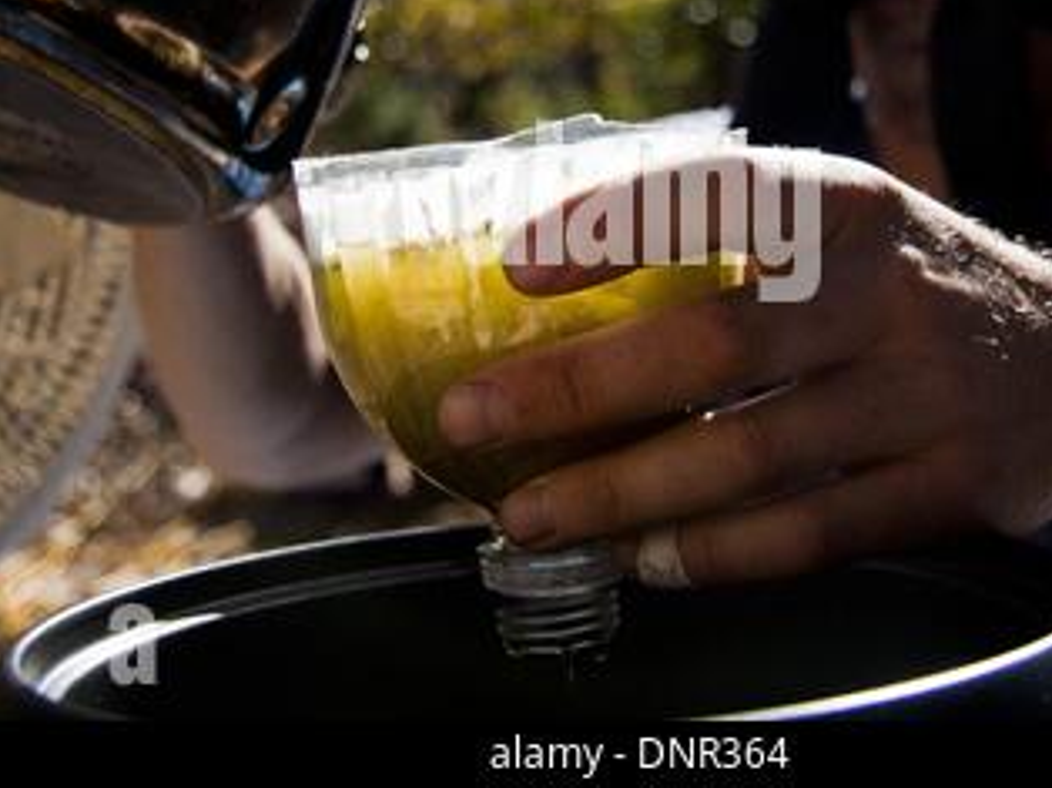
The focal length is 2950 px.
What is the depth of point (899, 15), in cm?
135.7
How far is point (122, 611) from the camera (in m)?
0.714
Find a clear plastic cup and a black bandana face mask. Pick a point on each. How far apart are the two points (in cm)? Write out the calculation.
Clear plastic cup: at (477, 320), depth ~ 65.6 cm
Black bandana face mask: at (959, 38), depth ~ 130.5 cm
Gap in the image plane ~ 20.9 cm
Depth gap = 130.5 - 65.6 = 64.9 cm
Distance = sqrt(gap in the image plane**2 + depth gap**2) = sqrt(20.9**2 + 64.9**2) = 68.2 cm
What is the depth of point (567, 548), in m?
0.663
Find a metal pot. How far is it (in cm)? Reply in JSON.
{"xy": [651, 668], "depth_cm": 72.1}
